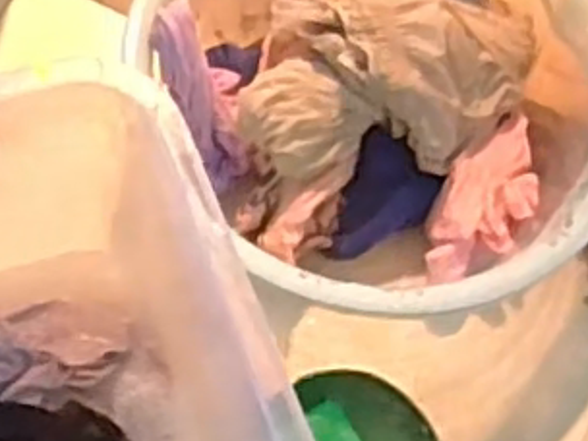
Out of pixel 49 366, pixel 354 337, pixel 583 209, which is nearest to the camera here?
pixel 49 366

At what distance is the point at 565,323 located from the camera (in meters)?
0.916

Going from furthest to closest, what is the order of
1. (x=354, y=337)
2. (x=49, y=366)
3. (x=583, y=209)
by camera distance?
1. (x=354, y=337)
2. (x=583, y=209)
3. (x=49, y=366)

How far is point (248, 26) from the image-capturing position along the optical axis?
3.296 feet

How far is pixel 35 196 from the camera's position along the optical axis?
857mm

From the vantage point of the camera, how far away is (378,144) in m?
0.891

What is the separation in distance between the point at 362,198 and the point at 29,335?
0.971 ft

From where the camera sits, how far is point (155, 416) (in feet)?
2.426

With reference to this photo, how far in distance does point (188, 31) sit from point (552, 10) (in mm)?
300

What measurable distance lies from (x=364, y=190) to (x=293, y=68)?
122 millimetres

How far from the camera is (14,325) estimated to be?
2.400ft

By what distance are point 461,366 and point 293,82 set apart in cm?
25.8

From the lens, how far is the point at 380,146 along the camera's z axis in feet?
2.924

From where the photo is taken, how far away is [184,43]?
0.824m

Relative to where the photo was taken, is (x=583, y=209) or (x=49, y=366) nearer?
(x=49, y=366)

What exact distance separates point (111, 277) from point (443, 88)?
0.287m

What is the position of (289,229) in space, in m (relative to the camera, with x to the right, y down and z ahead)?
(-0.004, 0.006, 0.853)

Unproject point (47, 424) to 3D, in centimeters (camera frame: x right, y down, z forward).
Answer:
(-15.8, 13.1, 71.5)

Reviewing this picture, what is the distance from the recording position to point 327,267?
89.5 cm

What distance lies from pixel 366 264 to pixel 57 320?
26.5cm

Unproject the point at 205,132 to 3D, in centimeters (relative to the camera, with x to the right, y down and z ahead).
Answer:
(-6.8, -6.7, 85.9)

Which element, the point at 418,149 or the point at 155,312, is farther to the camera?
the point at 418,149
